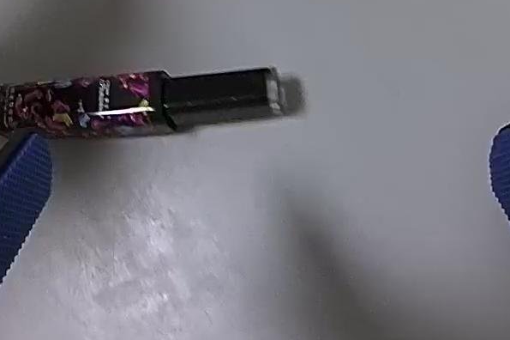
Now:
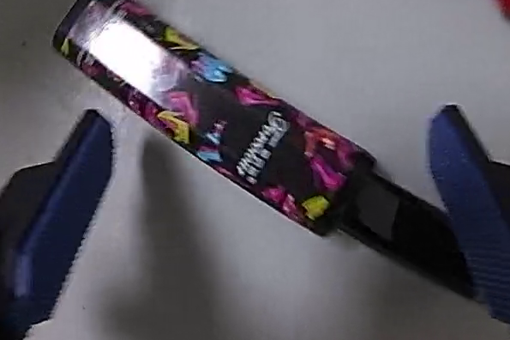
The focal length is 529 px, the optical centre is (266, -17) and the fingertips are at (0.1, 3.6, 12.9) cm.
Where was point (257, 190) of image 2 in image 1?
[116, 121]
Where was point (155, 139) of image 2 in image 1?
[64, 138]
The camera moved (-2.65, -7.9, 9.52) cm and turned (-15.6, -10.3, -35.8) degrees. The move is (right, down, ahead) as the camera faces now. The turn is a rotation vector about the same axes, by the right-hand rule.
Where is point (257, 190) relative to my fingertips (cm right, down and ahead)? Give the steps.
Match in image 1: (116, 121)
Lens distortion: large, but it mostly cancels out here
Without the rotation = (116, 121) rotated by (15.6, 10.3, 35.8) degrees = (204, -99)
Disparity in y = -99 - 190 = -289 px
Pixels from centre = -99 - (-17) = -82 px
Depth = (focal length · move down - pixels from centre · move ahead) / disparity = (529 · (-7.9) - (-82) · 9.52) / (-289) = (-4179.1 - (-780.64)) / (-289) = -3398.46 / (-289) = 11.8 cm
Right of the camera ≈ -0.2 cm
Down from the camera ≈ 4.9 cm
Offset = (right, down, depth) - fingertips = (-0.2, 4.9, 11.8) - (0.1, 3.6, 12.9) = (-0.3, 1.3, -1.1) cm
Would closing now pinch that exact spot? yes
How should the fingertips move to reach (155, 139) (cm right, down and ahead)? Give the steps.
Match in image 1: (64, 138)
Lens distortion: large, but it mostly cancels out here
Without the rotation = (64, 138) rotated by (15.6, 10.3, 35.8) degrees = (158, -114)
Disparity in y = -114 - 139 = -253 px
Pixels from centre = -114 - (-17) = -97 px
Depth = (focal length · move down - pixels from centre · move ahead) / disparity = (529 · (-7.9) - (-97) · 9.52) / (-253) = (-4179.1 - (-923.44)) / (-253) = -3255.66 / (-253) = 12.9 cm
Right of the camera ≈ -2.9 cm
Down from the camera ≈ 4.0 cm
Offset = (right, down, depth) - fingertips = (-2.9, 4.0, 12.9) - (0.1, 3.6, 12.9) = (-3.0, 0.4, 0.0) cm
Would closing now pinch that exact spot? maybe
